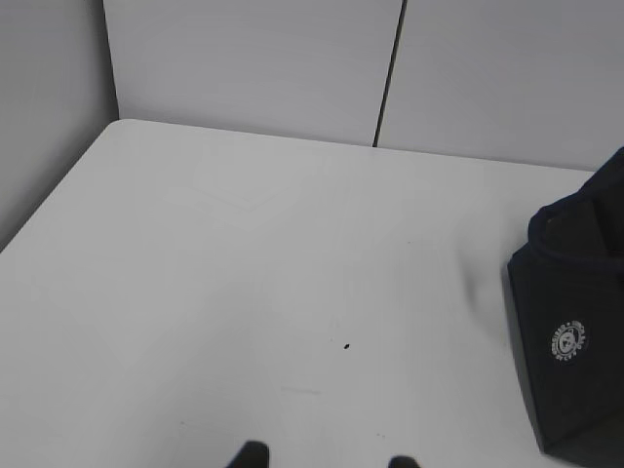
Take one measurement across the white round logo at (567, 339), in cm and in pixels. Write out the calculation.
Real span ~ 2.2 cm
Edge pixels: (556, 329), (578, 350)
Span in the image = sqrt((578 - 556)**2 + (350 - 329)**2) = 30 px
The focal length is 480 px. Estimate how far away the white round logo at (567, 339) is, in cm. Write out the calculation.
Depth = focal length * real span / span in the image = 480 * 2.2 / 30 = 35.2 cm
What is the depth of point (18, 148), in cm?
43.9
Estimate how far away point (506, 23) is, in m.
0.49
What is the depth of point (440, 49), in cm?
51.2
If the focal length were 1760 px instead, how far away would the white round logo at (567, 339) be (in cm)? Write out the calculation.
Depth = focal length * real span / span in the image = 1760 * 2.2 / 30 = 129.1 cm
